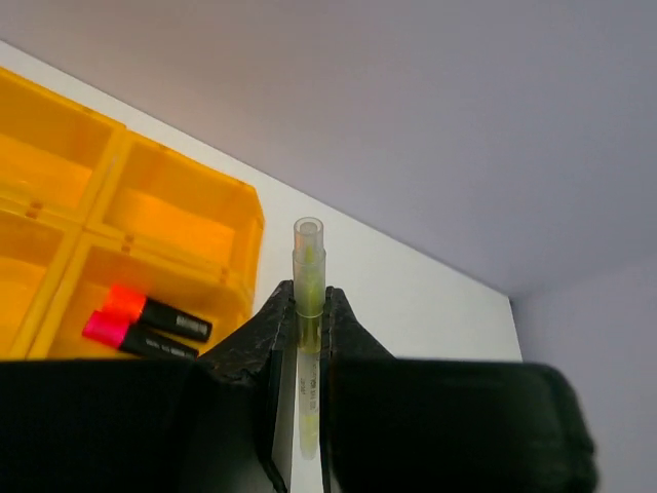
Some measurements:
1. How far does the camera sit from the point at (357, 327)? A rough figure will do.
roughly 0.10m
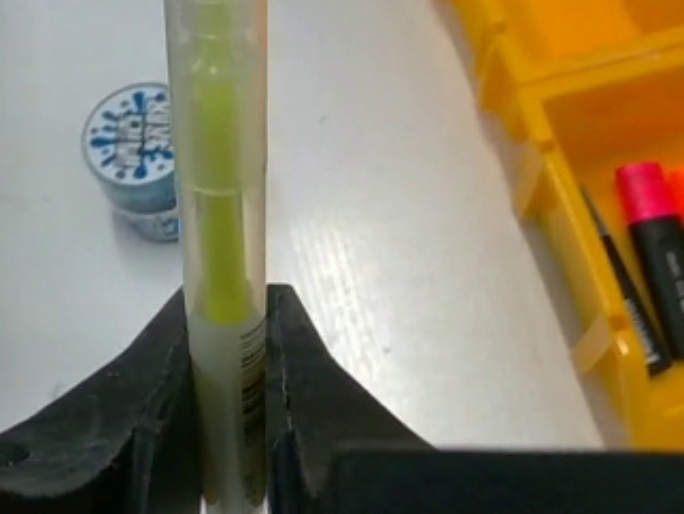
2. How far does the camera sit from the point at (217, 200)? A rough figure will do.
roughly 0.09m
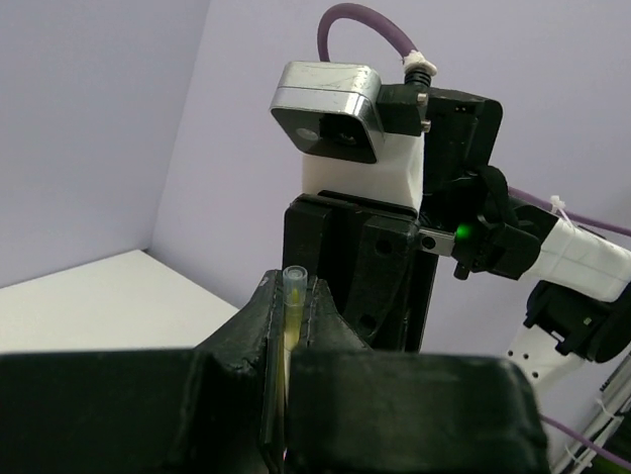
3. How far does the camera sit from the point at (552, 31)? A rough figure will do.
roughly 0.61m
